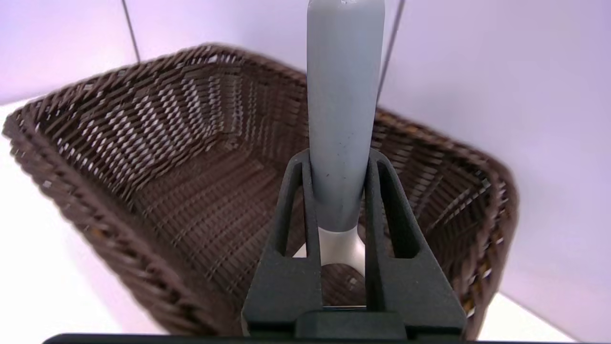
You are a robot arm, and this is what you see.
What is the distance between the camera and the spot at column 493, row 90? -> About 203 millimeters.
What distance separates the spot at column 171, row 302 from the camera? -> About 140 millimeters.
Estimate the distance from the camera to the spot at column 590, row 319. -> About 225 millimeters.
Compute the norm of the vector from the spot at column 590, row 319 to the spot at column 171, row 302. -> About 285 millimeters.
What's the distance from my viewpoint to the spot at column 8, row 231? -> About 259 millimeters.
